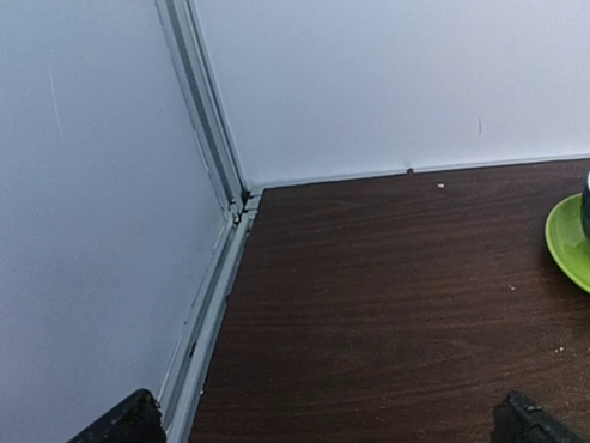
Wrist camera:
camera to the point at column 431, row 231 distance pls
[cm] 35.7
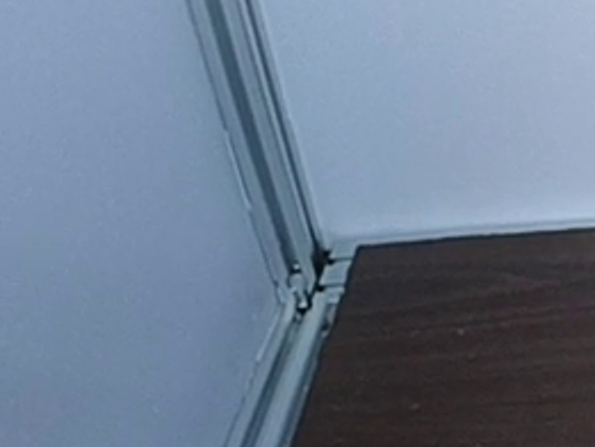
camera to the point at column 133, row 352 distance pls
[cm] 33.0
